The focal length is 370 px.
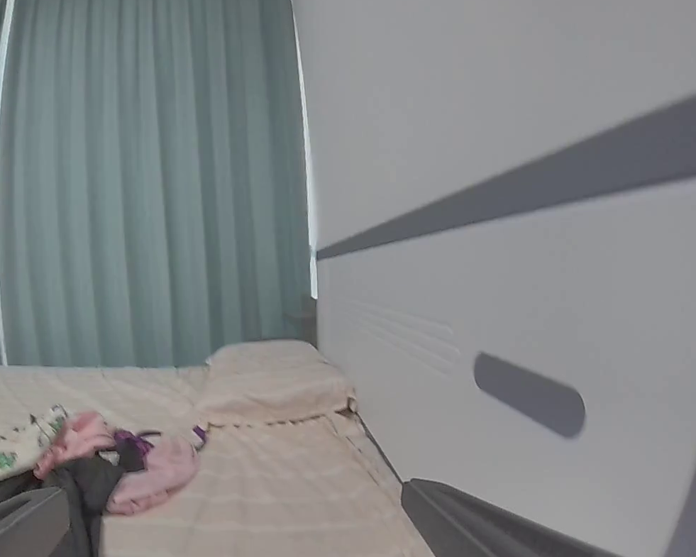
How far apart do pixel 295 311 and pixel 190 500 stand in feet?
4.350

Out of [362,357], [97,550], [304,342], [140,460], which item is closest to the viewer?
[97,550]

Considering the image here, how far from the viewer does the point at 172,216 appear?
169.7cm

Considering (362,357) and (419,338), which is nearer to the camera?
(419,338)

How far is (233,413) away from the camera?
84.0 cm

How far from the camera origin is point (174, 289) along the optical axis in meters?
1.707

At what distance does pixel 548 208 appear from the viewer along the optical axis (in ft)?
0.971

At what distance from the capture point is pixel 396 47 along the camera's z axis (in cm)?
57.2

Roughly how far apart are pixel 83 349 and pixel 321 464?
1.613 metres

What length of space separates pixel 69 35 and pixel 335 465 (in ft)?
8.276

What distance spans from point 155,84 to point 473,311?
6.523ft

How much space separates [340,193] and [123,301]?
1.293 m

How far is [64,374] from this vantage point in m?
1.141

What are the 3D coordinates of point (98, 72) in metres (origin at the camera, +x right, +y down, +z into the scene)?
(-1.282, -1.197, 1.573)

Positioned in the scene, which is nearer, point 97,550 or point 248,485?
point 97,550

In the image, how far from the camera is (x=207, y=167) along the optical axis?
174.0cm

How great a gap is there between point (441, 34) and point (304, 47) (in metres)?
1.477

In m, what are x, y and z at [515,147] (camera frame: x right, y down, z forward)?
(0.154, -0.115, 0.329)

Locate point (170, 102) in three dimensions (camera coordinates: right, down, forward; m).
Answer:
(-0.868, -0.952, 1.681)

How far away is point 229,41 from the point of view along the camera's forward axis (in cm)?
175.2

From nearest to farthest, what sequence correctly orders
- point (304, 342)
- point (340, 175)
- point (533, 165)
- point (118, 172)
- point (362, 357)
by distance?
point (533, 165) → point (362, 357) → point (340, 175) → point (304, 342) → point (118, 172)

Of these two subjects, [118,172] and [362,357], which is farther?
[118,172]

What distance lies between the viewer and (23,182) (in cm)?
147.2
